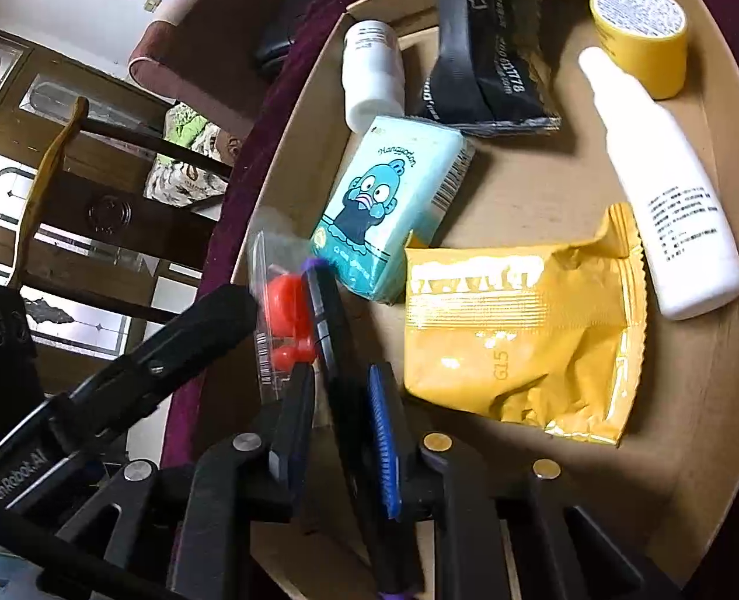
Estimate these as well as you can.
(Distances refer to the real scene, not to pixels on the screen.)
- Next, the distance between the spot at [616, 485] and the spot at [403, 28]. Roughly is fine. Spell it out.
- twenty-six centimetres
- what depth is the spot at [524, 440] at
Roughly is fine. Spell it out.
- ten centimetres
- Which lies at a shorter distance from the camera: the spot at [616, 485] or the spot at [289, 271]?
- the spot at [616, 485]
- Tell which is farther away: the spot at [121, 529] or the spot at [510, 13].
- the spot at [510, 13]
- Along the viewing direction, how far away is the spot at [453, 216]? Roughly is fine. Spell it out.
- fourteen centimetres
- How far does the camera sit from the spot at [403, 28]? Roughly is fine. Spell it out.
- eighteen centimetres
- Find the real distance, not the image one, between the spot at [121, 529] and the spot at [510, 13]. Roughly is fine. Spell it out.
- twenty centimetres
